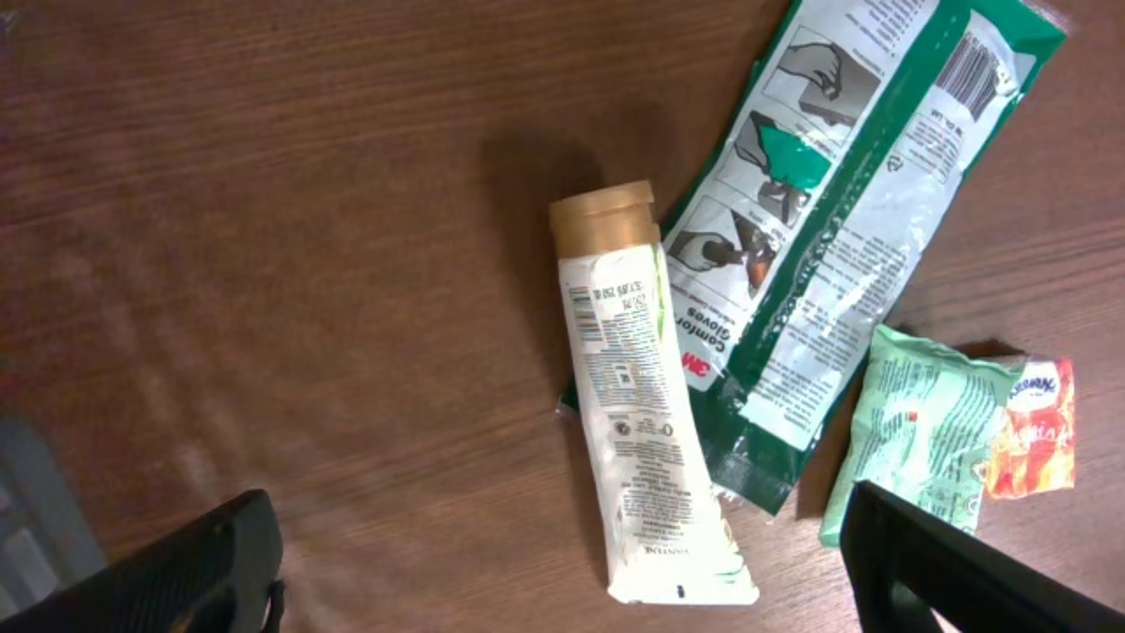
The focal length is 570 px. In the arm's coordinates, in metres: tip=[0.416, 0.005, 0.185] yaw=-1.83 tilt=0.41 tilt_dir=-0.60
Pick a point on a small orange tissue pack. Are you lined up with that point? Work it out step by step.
Small orange tissue pack: at (1032, 449)
Spot straight below the gripper: (507, 355)
Offset right in the image ≈ 0.289 m
Offset up in the image ≈ -0.053 m
Image right, in the arm's axes = (cos(yaw), sin(yaw)) = (cos(-1.83), sin(-1.83)) = (-0.256, -0.967)
Image up, in the arm's axes = (-sin(yaw), cos(yaw)) = (0.967, -0.256)
Move = offset right × image right + offset up × image up = 0.289 × (-0.256, -0.967) + (-0.053) × (0.967, -0.256) = (-0.125, -0.266) m
New position = tip + move = (0.416, 0.005) + (-0.125, -0.266) = (0.291, -0.261) m
Distance to move = √((-0.125)² + (-0.266)²) = 0.294 m
Lined up (within 0.02 m)? 0.294 ≥ 0.02, so no
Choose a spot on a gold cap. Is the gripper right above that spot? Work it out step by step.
Gold cap: at (603, 218)
Spot straight below the gripper: (507, 355)
Offset right in the image ≈ 0.038 m
Offset up in the image ≈ 0.064 m
Image right, in the arm's axes = (cos(yaw), sin(yaw)) = (cos(-1.83), sin(-1.83)) = (-0.256, -0.967)
Image up, in the arm's axes = (-sin(yaw), cos(yaw)) = (0.967, -0.256)
Move = offset right × image right + offset up × image up = 0.038 × (-0.256, -0.967) + 0.064 × (0.967, -0.256) = (0.052, -0.053) m
New position = tip + move = (0.416, 0.005) + (0.052, -0.053) = (0.468, -0.048) m
Distance to move = √(0.052² + (-0.053)²) = 0.074 m
Lined up (within 0.02 m)? 0.074 ≥ 0.02, so no
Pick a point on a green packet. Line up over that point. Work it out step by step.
Green packet: at (927, 422)
Spot straight below the gripper: (507, 355)
Offset right in the image ≈ 0.215 m
Offset up in the image ≈ -0.033 m
Image right, in the arm's axes = (cos(yaw), sin(yaw)) = (cos(-1.83), sin(-1.83)) = (-0.256, -0.967)
Image up, in the arm's axes = (-sin(yaw), cos(yaw)) = (0.967, -0.256)
Move = offset right × image right + offset up × image up = 0.215 × (-0.256, -0.967) + (-0.033) × (0.967, -0.256) = (-0.087, -0.199) m
New position = tip + move = (0.416, 0.005) + (-0.087, -0.199) = (0.329, -0.194) m
Distance to move = √((-0.087)² + (-0.199)²) = 0.217 m
Lined up before moving (within 0.02 m)? 0.217 ≥ 0.02, so no
